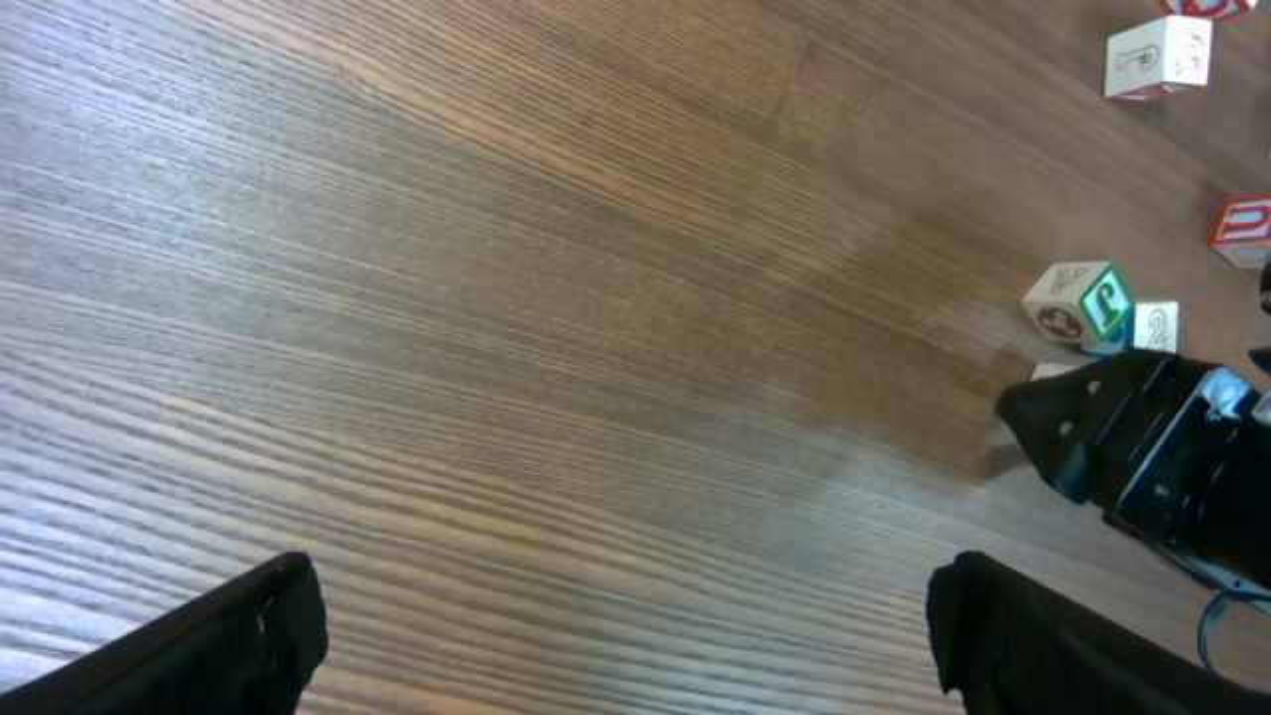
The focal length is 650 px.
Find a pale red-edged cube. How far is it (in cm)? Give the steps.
Position in the image: (1242, 231)
Edge pixels: (1240, 197), (1240, 267)
Apparent size = 267 - 197 = 70 px
True size ≈ 4.0 cm
Depth = focal length · true size / apparent size = 650 · 4.0 / 70 = 37.1 cm
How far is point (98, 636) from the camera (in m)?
0.221
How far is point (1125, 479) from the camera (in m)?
0.240
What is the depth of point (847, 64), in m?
0.286
